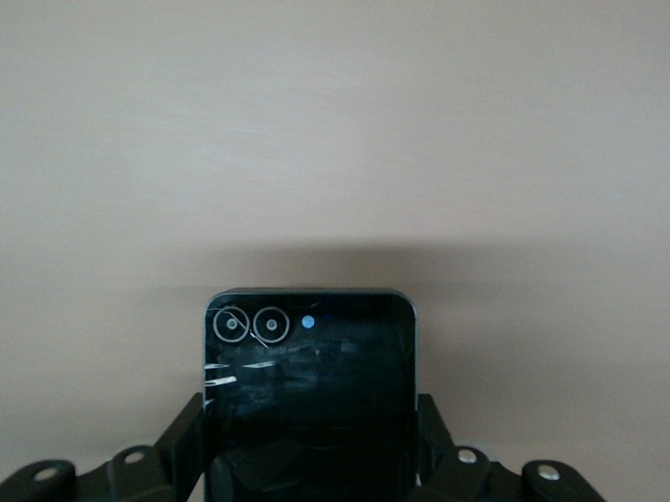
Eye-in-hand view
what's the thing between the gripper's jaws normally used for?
it's a phone, so it's normally used for calling, texting, taking photos and using apps.

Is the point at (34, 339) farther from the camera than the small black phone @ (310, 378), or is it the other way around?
I think the point at (34, 339).

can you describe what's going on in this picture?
a dark, shiny phone is between the two black jaws of a gripper, with its back facing the camera. behind it is a plain, pale surface with a soft shadow on it.

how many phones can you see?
there's one phone.

